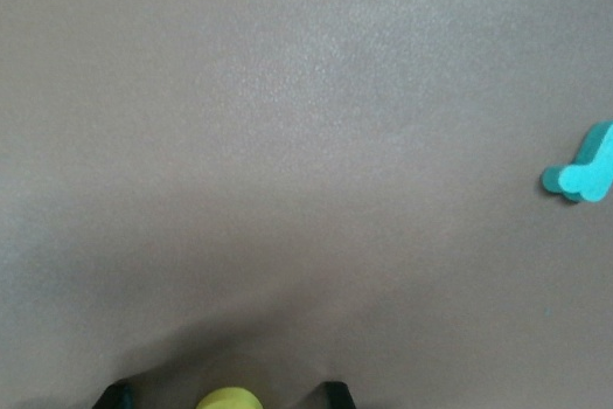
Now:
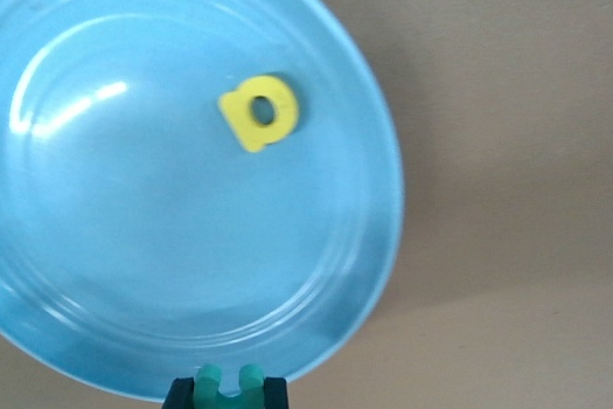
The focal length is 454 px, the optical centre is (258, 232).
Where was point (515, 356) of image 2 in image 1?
out of view
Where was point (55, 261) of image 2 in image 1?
out of view
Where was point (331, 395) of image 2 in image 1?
out of view
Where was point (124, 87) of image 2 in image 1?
out of view
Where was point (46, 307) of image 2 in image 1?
out of view
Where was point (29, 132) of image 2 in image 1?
out of view
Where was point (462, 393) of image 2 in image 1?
out of view
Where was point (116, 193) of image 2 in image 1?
out of view
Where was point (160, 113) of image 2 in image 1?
out of view
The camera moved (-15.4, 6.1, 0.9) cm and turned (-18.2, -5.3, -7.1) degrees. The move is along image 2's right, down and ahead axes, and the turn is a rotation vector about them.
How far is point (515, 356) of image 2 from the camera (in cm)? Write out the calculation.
In image 1: out of view, so can't triangulate
Depth by eye ≈ 21.1 cm
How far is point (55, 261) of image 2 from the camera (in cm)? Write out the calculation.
In image 1: out of view, so can't triangulate
Depth by eye ≈ 20.7 cm
